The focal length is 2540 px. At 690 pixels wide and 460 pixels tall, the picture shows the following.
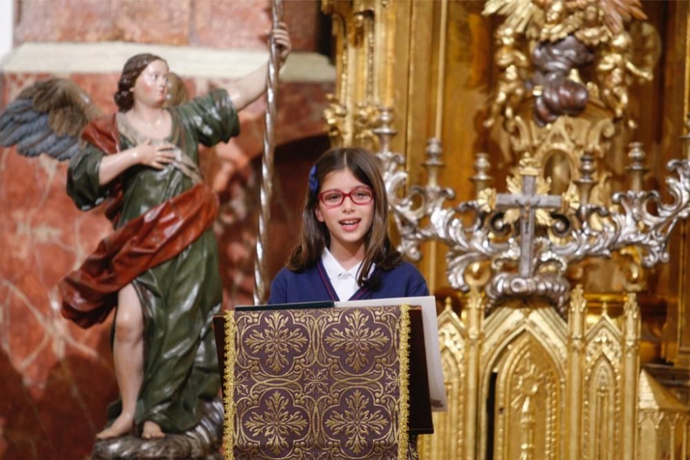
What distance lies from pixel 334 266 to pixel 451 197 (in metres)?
3.84

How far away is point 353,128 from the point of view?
10344 millimetres

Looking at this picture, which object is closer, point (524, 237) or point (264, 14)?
point (524, 237)

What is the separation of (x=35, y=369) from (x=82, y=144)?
214 cm

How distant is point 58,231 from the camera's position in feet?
37.9

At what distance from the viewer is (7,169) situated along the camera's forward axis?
11.7m

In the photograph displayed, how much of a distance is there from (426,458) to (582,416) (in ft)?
1.93

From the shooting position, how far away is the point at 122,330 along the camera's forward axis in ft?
31.0

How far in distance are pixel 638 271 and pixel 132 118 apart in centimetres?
200

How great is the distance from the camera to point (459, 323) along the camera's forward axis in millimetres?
9128

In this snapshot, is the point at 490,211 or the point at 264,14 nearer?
the point at 490,211

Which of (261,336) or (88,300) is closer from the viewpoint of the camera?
(261,336)

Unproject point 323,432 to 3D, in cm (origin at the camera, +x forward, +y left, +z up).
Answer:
(518, 4, -41)

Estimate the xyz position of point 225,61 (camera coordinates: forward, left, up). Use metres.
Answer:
(11.64, 0.55, 0.77)

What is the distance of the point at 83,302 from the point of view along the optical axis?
31.6 ft

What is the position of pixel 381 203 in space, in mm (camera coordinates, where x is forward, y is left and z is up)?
(5619, -82, 59)

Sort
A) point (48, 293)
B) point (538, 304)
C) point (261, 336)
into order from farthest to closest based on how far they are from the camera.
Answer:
point (48, 293) → point (538, 304) → point (261, 336)

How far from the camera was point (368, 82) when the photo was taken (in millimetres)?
10313

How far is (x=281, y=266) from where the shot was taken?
11896 mm

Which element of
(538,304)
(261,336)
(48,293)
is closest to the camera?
(261,336)

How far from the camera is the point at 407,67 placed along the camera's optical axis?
10221 millimetres

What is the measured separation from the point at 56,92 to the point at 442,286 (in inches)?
71.3

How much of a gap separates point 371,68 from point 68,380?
2.27 meters
